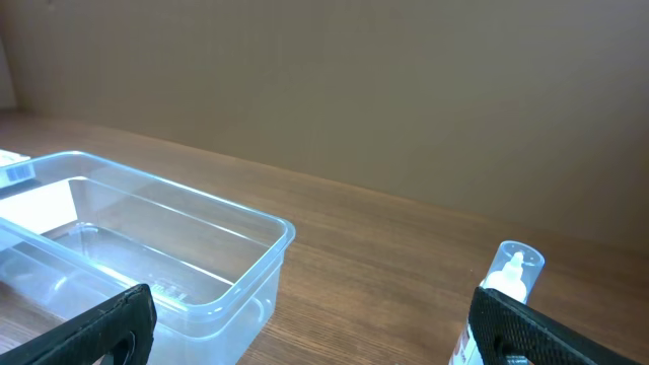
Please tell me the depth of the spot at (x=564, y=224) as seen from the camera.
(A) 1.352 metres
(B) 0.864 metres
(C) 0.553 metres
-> C
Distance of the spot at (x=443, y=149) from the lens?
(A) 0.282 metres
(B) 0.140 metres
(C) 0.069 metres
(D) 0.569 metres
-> D
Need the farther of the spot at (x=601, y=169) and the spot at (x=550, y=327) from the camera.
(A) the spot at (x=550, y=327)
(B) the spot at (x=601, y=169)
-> B
